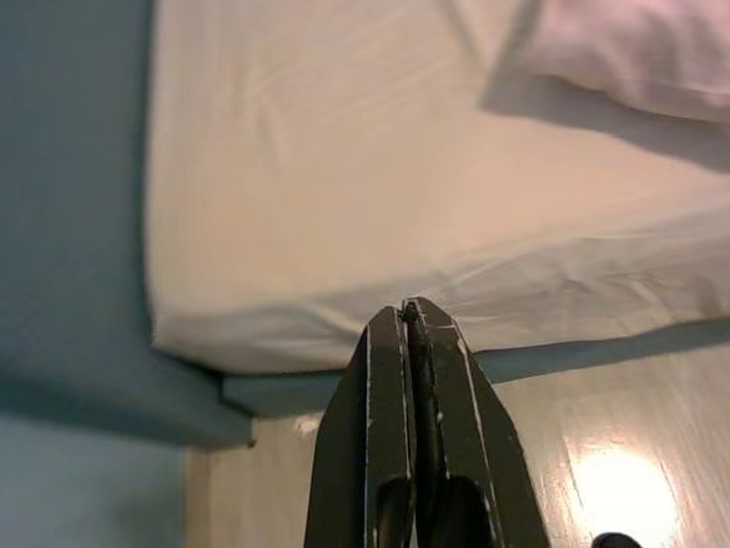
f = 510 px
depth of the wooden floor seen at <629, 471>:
71.3 cm
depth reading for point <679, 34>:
37.9 cm
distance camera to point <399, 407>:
7.4 cm
